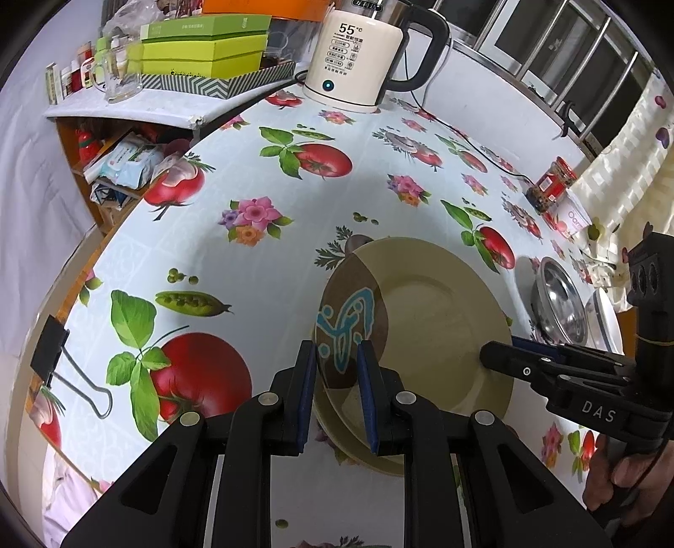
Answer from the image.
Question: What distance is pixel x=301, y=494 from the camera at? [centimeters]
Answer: 11.6 centimeters

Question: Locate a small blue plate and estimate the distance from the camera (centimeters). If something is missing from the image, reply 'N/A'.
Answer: N/A

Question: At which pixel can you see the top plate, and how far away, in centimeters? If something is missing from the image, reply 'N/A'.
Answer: x=438, y=320, 16.6 centimeters

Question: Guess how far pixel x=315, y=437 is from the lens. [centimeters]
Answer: 13.7 centimeters

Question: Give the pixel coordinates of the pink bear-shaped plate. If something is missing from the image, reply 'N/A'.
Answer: N/A

